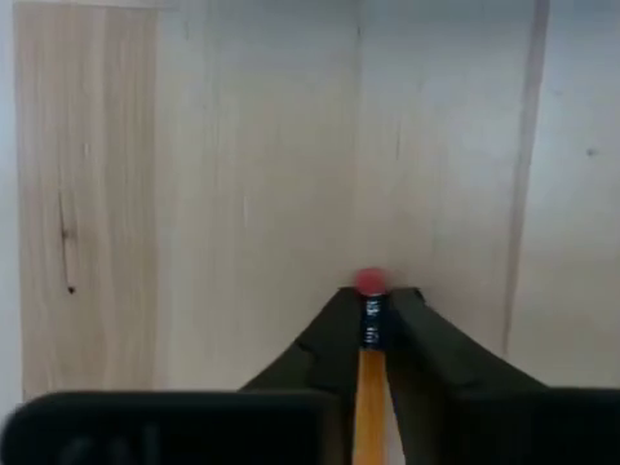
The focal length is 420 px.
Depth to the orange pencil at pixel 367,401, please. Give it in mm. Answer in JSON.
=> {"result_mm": 98}
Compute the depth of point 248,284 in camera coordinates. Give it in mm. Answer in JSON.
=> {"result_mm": 98}
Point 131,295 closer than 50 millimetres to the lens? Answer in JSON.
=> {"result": false}
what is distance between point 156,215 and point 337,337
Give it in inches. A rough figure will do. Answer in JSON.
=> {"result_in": 2}
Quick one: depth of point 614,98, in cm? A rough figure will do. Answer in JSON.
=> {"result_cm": 9}
